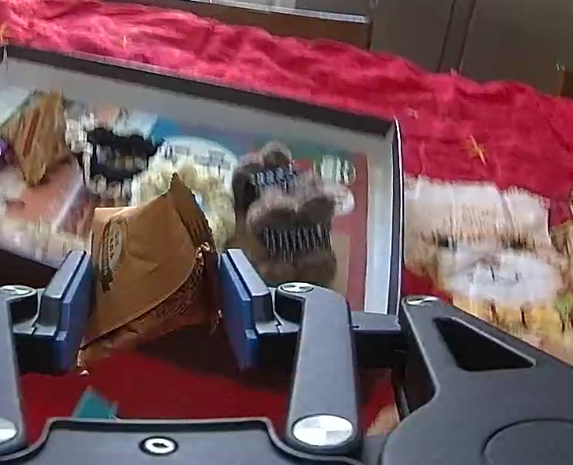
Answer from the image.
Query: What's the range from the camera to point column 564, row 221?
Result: Around 392 mm.
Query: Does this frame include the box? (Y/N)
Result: Y
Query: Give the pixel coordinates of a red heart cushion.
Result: I can't see the red heart cushion here.
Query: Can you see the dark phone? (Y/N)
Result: N
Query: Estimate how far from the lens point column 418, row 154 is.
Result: About 441 mm from the camera.
